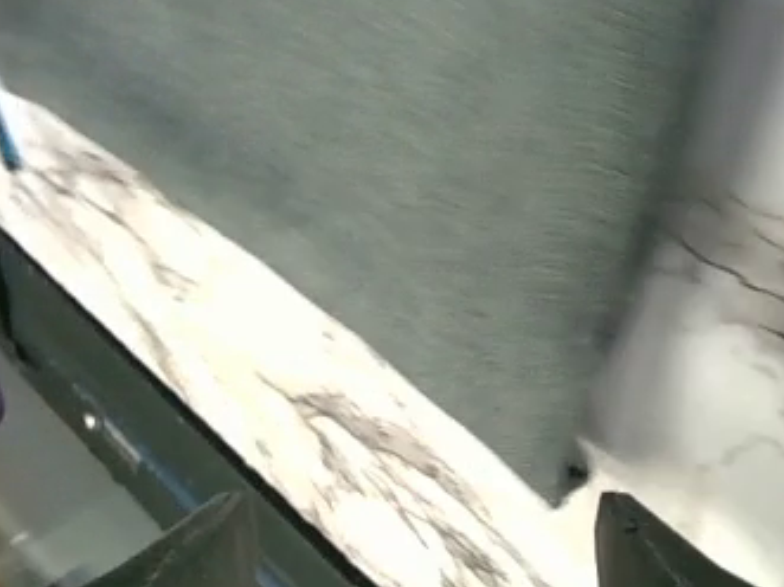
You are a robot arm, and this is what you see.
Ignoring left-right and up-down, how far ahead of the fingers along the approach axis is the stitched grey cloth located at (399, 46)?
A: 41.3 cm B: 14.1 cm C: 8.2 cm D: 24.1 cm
C
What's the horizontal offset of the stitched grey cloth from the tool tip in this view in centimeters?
Left 0.5 cm
